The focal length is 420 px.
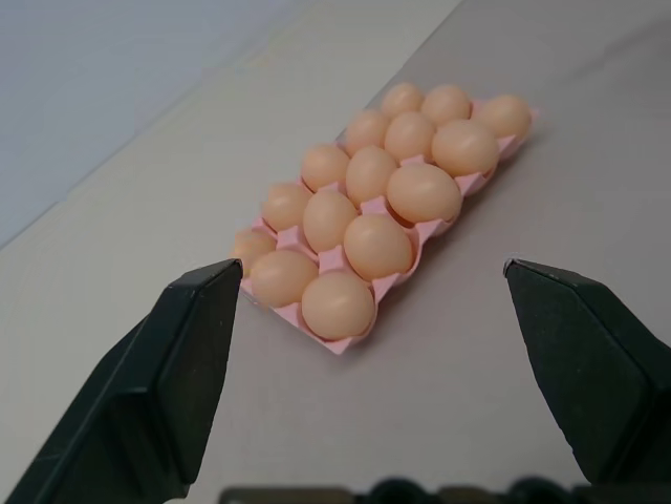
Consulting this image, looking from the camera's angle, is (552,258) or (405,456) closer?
(405,456)

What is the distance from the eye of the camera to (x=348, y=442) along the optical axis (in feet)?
0.69

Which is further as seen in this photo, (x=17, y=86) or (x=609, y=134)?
(x=17, y=86)

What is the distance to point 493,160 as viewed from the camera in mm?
262

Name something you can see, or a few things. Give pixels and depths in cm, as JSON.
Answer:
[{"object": "full carton", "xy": [334, 340], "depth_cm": 23.2}]

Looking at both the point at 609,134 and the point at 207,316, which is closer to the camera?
the point at 207,316

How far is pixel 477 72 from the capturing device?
39.9 cm

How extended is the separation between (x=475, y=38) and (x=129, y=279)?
0.43m

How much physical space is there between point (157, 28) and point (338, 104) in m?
0.35

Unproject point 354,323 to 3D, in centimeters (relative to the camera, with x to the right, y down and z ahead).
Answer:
(1.0, 3.9, 22.9)

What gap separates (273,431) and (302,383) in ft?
0.10

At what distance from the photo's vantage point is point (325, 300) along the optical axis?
0.772ft

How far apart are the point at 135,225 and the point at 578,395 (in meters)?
0.45

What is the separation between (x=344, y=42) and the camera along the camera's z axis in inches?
22.29

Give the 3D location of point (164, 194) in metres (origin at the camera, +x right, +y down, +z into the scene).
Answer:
(-0.194, -0.067, 0.464)

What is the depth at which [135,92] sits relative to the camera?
1.997ft

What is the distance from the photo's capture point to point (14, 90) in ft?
1.64

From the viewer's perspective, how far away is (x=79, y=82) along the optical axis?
54.9 centimetres
